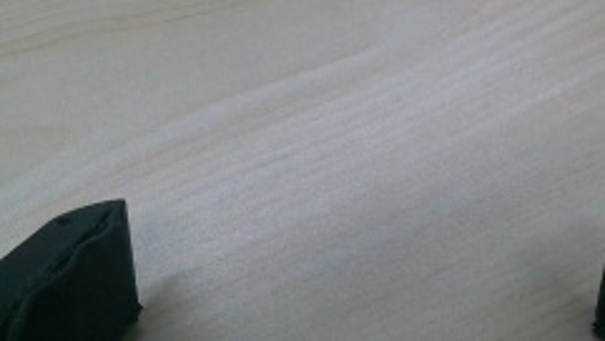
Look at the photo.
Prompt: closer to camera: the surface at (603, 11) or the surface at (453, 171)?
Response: surface at (453, 171)

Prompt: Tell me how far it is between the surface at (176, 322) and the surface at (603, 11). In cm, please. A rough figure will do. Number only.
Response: 12

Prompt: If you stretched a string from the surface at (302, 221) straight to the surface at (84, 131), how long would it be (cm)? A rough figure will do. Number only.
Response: 5

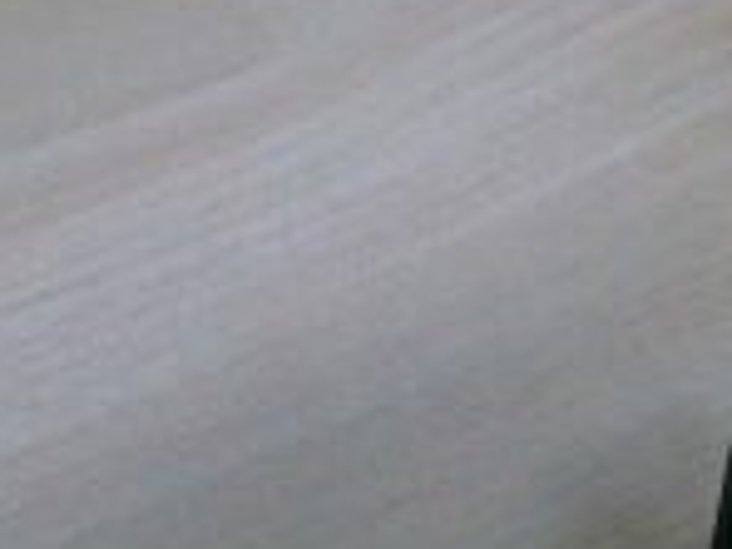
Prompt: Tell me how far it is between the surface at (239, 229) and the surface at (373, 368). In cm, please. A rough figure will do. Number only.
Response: 2

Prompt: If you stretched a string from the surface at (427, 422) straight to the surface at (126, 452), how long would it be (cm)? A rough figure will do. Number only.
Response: 3

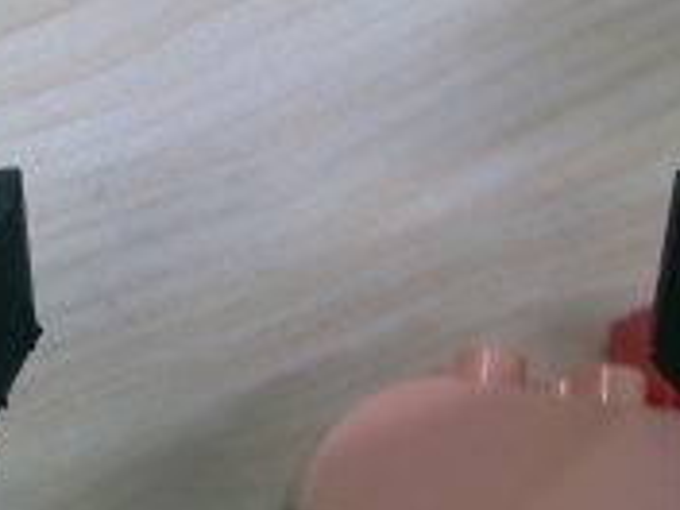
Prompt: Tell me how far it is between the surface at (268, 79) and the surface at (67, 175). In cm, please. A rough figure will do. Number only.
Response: 4

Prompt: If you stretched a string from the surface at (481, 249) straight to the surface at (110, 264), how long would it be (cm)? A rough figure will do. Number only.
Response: 6

